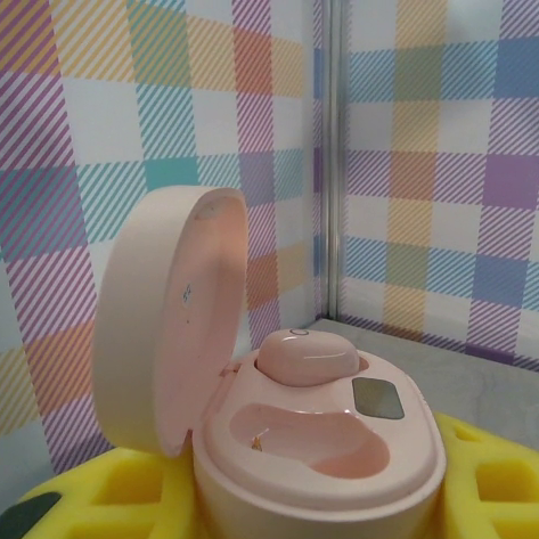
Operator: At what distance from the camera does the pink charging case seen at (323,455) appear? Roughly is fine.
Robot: 7 centimeters
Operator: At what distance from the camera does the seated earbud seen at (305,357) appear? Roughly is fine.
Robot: 9 centimeters
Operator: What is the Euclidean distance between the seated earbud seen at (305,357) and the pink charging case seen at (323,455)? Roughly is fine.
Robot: 2 centimeters
